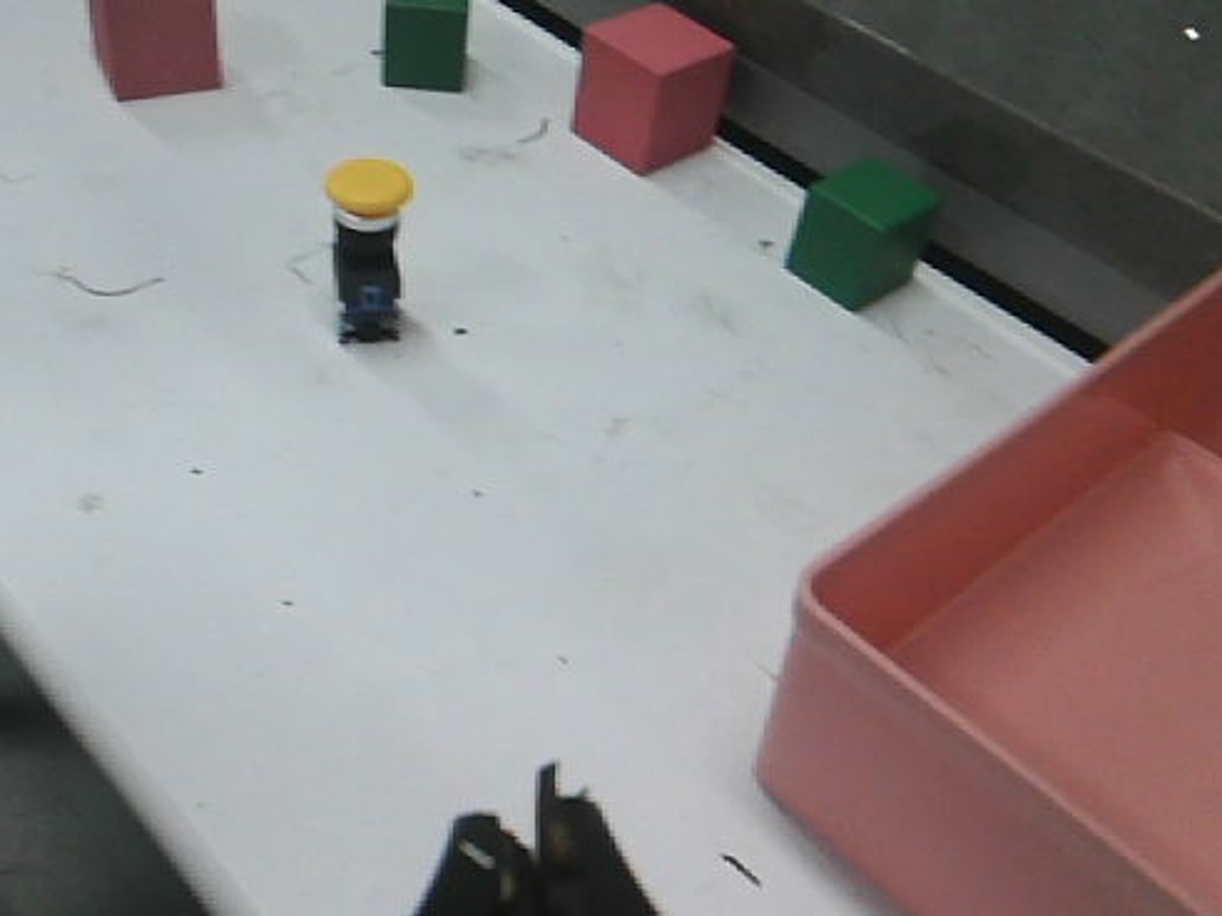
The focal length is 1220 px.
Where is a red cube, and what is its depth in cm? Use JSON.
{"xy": [655, 73], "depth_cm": 64.1}
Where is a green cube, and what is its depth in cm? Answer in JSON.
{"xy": [867, 222], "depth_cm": 58.7}
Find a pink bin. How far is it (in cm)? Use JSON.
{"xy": [1044, 710], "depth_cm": 46.6}
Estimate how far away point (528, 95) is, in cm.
72.8
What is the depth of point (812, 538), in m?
0.519
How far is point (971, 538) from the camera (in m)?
0.461
